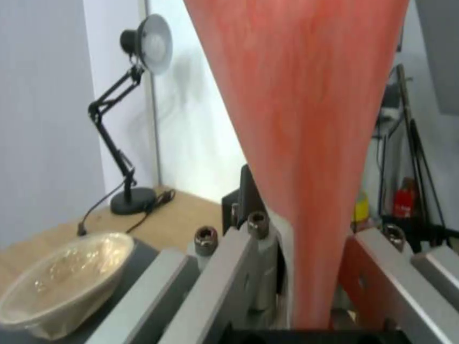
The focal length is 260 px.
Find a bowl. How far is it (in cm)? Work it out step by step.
Position in the image: (59, 291)
Endpoints: (44, 258), (92, 313)
Size in the image = √((92 - 44)² + (313 - 258)²) = 73 px
True size ≈ 13.0 cm
Depth = focal length · true size / size in the image = 260 · 13.0 / 73 = 46.3 cm
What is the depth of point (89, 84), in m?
1.179
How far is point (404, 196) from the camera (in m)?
2.272
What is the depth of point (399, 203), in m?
2.290
